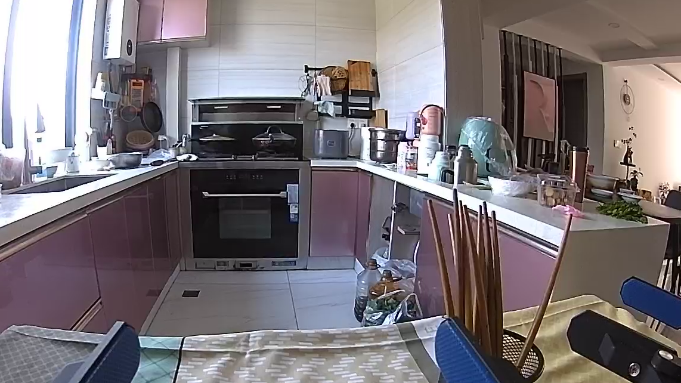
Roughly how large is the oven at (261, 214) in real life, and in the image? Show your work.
Actual size ≈ 88.0 cm
Endpoints: (183, 215), (309, 214)
Size in the image = √((309 - 183)² + (215 - 214)²) = 126 px
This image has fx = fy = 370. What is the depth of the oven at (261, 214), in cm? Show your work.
Distance = focal length × actual size / size in the image = 370 × 88.0 / 126 = 258.4 cm
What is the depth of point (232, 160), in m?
2.459
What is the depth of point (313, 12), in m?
2.770
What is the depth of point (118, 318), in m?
1.333
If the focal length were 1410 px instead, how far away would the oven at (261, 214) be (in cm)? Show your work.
Distance = focal length × actual size / size in the image = 1410 × 88.0 / 126 = 984.8 cm
